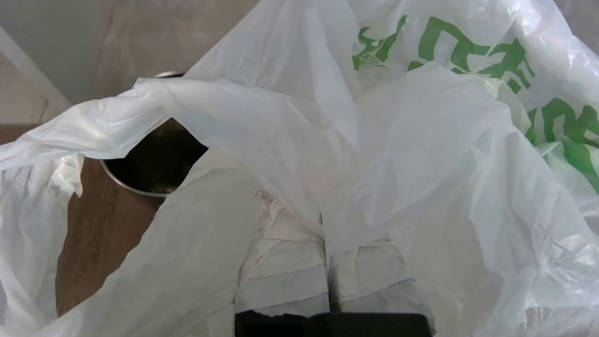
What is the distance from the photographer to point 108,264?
2.246 feet

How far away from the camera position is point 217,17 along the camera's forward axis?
98.2 cm

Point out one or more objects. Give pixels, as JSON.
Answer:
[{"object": "trash bag", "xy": [412, 144]}]

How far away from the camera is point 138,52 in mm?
920

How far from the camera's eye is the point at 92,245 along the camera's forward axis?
0.70m

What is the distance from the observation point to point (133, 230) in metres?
0.72

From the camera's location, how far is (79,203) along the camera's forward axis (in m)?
0.74

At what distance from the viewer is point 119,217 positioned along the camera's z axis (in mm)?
727
